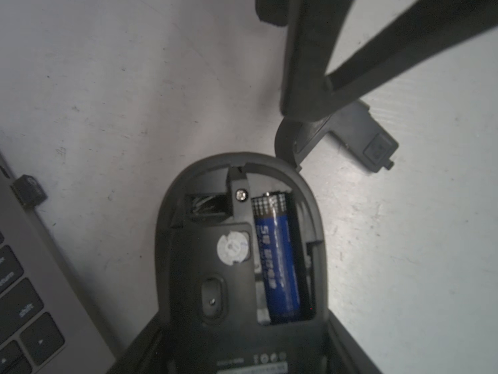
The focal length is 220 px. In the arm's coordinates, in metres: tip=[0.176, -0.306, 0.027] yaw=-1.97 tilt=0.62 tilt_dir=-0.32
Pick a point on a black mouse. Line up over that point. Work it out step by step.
Black mouse: pixel (239, 250)
Going straight down, the gripper lands at: (224, 307)
Gap right in the picture: about 0.006 m
Gap up in the picture: about 0.024 m
Picture right, in the arm's axes = (cos(yaw), sin(yaw)) = (cos(-1.97), sin(-1.97)) = (-0.389, -0.921)
Picture up, in the arm's axes = (-sin(yaw), cos(yaw)) = (0.921, -0.389)
Move = gap right * picture right + gap up * picture up = 0.006 * (-0.389, -0.921) + 0.024 * (0.921, -0.389) = (0.020, -0.015) m
Goal = tip + move = (0.176, -0.306) + (0.020, -0.015) = (0.196, -0.321) m
Length of the move = sqrt(0.020^2 + (-0.015)^2) = 0.025 m
Lined up to begin with (within 0.02 m)? 0.025 >= 0.02, so no
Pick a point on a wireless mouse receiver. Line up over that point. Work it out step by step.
Wireless mouse receiver: pixel (29, 190)
Going straight down, the gripper lands at: (224, 307)
Gap right in the picture: about -0.101 m
Gap up in the picture: about 0.050 m
Picture right, in the arm's axes = (cos(yaw), sin(yaw)) = (cos(-1.97), sin(-1.97)) = (-0.389, -0.921)
Picture up, in the arm's axes = (-sin(yaw), cos(yaw)) = (0.921, -0.389)
Move = gap right * picture right + gap up * picture up = -0.101 * (-0.389, -0.921) + 0.050 * (0.921, -0.389) = (0.085, 0.074) m
Goal = tip + move = (0.176, -0.306) + (0.085, 0.074) = (0.261, -0.232) m
Length of the move = sqrt(0.085^2 + 0.074^2) = 0.113 m
Lined up to begin with (within 0.02 m)? 0.113 >= 0.02, so no
